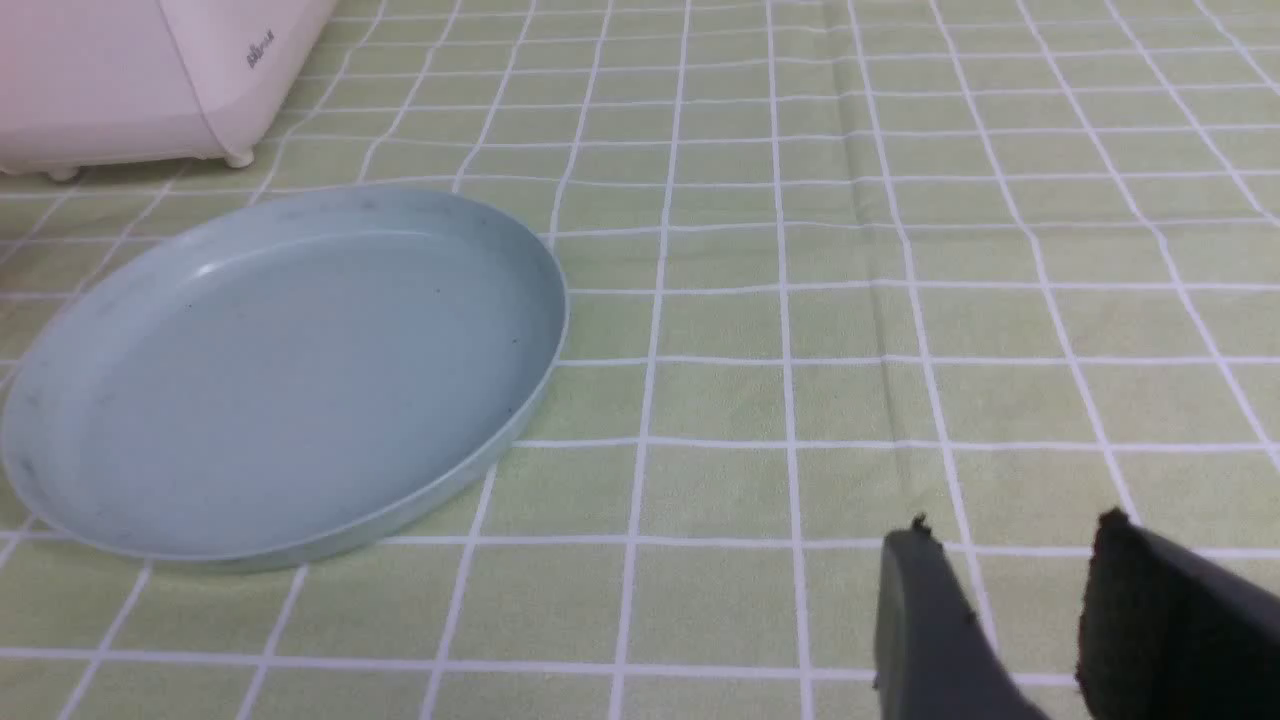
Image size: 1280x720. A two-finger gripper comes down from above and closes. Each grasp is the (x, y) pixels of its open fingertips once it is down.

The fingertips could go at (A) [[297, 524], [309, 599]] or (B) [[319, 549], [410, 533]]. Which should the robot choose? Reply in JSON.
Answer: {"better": "A", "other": "too_narrow"}

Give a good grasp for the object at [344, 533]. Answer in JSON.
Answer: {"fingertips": [[356, 510], [374, 575]]}

